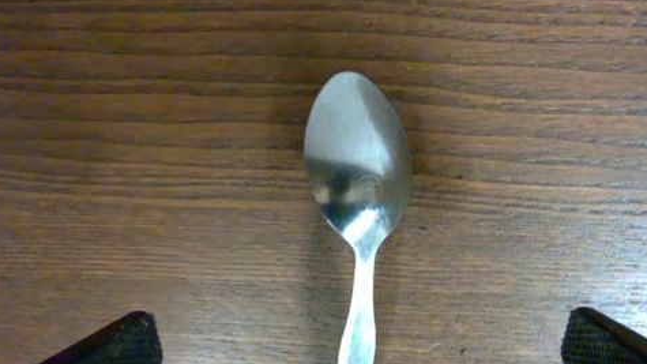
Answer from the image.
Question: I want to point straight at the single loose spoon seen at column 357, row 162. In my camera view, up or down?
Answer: Shift up, then it points at the single loose spoon seen at column 357, row 162.

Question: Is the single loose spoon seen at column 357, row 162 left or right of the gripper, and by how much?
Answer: It's 0.1 cm left.

